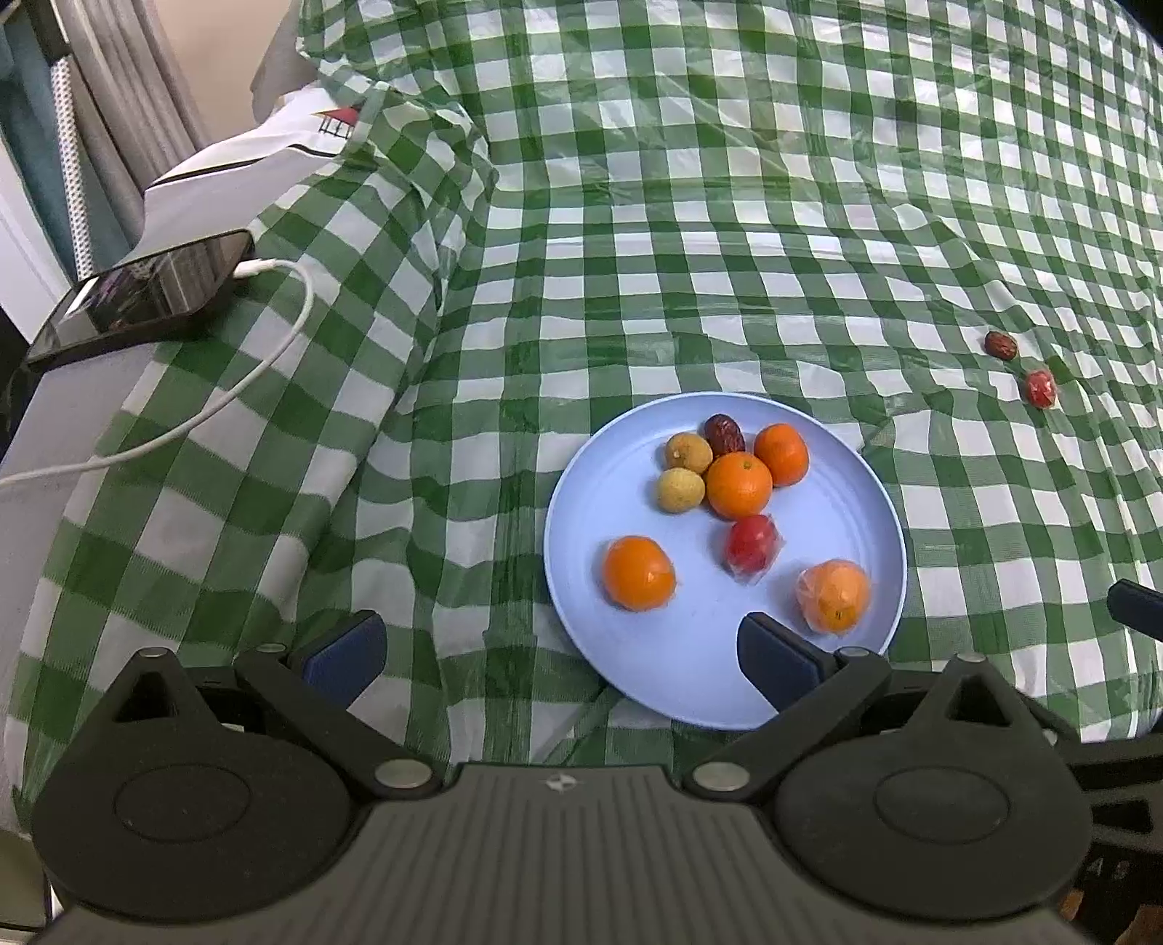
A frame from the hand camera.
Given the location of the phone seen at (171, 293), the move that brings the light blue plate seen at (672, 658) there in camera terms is 25.8 centimetres left, 18.7 centimetres up and 4.7 centimetres back.
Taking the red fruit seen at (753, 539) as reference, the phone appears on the left side in the photo.
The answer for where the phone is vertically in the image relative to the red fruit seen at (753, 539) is up.
